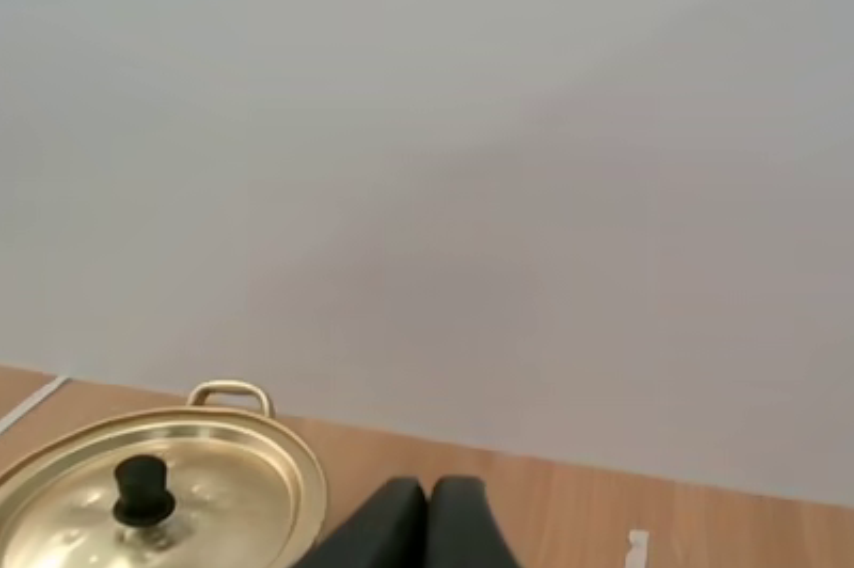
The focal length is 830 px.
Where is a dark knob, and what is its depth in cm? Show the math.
Position in the image: (144, 505)
Opposite edges: (144, 455), (144, 526)
Size in pixels = 526 - 455 = 71 px
Real size ≈ 3.3 cm
Depth = focal length × real size / size in pixels = 830 × 3.3 / 71 = 38.6 cm
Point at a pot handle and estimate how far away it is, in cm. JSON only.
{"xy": [225, 387], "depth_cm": 47.7}
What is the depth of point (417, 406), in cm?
58.4
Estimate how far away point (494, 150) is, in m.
0.49
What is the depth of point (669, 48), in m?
0.45
